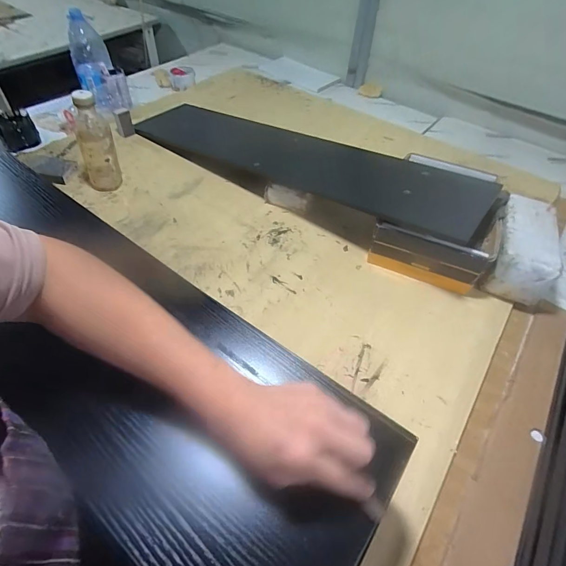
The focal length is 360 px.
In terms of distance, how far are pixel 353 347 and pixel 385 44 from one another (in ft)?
3.649

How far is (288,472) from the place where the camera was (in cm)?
27.7

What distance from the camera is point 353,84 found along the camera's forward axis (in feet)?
4.618

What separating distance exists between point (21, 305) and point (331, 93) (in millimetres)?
1462

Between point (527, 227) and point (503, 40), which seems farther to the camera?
point (503, 40)

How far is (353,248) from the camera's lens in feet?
2.622

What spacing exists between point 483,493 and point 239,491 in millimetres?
383

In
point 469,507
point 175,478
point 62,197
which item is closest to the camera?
point 175,478

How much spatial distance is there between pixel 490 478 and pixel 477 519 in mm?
65

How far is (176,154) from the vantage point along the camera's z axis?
1.039 metres

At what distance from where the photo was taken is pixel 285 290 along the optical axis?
0.704 m

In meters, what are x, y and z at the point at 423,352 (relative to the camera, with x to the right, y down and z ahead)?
(0.246, 0.122, 0.626)

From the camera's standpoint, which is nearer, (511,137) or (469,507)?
(469,507)

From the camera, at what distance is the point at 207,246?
778 millimetres

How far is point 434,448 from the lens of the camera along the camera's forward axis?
1.708 feet

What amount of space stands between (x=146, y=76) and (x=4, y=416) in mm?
1585

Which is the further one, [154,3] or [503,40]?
[154,3]

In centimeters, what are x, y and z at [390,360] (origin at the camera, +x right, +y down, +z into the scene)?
(18.3, 13.2, 61.0)

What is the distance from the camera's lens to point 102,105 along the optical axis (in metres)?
1.201

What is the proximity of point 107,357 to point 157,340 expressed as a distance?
0.160 feet

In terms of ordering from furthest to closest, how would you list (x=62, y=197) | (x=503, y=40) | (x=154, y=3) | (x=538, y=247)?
(x=154, y=3) → (x=503, y=40) → (x=538, y=247) → (x=62, y=197)

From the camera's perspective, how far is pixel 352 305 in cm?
68.3

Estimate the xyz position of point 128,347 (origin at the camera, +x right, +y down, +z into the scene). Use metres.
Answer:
(-0.133, 0.055, 0.308)
